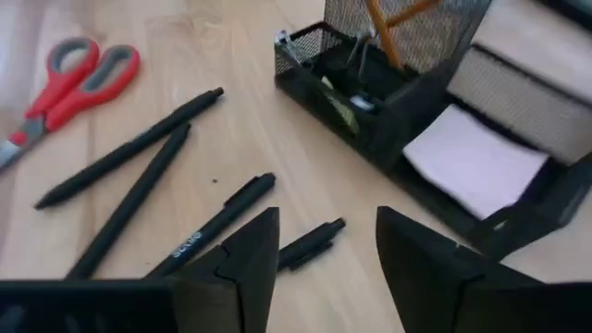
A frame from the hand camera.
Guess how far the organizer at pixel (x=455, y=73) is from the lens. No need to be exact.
9 inches

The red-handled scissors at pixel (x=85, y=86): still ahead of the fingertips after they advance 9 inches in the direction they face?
no

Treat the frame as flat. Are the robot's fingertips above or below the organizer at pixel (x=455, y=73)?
below

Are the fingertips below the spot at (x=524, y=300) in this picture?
no

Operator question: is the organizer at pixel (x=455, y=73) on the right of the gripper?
yes

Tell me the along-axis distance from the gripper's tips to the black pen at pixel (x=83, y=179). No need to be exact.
3 inches

